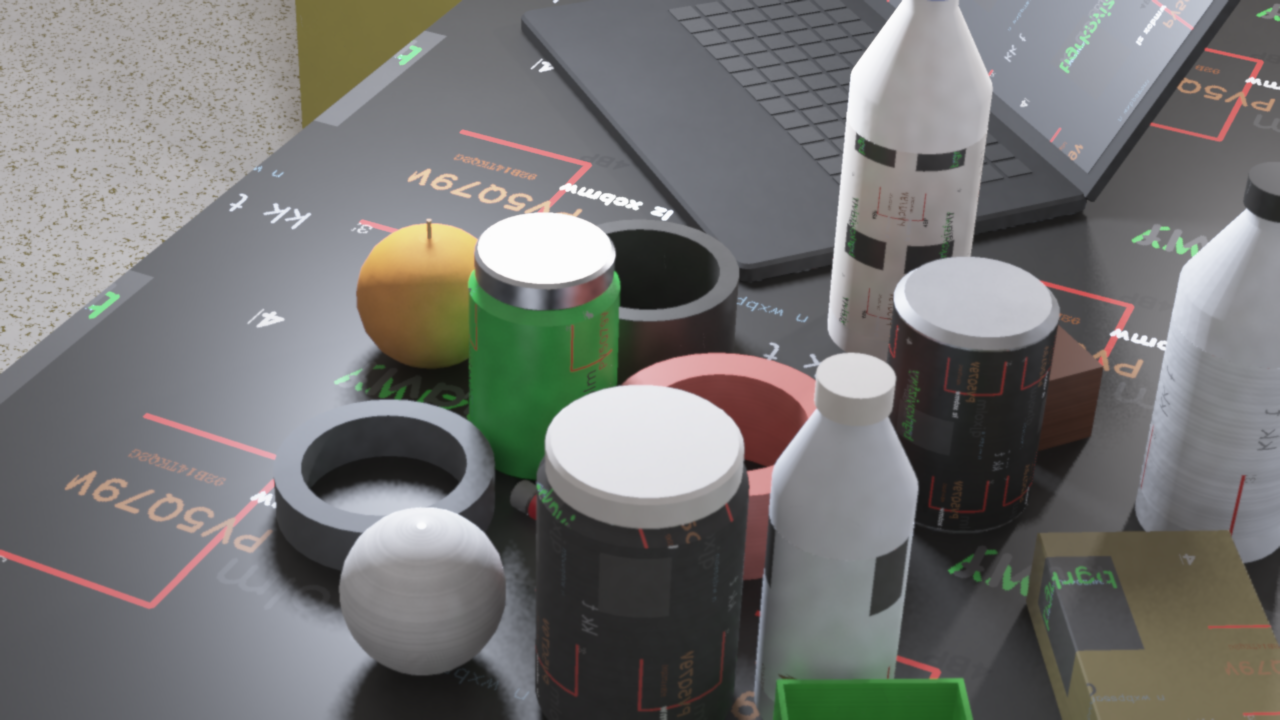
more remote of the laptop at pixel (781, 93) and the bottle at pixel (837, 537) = The laptop
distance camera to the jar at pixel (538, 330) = 1033 mm
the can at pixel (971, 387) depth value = 1015 mm
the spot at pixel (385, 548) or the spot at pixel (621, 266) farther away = The spot at pixel (621, 266)
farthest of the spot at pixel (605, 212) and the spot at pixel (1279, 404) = The spot at pixel (605, 212)
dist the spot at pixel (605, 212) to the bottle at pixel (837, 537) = 446 mm
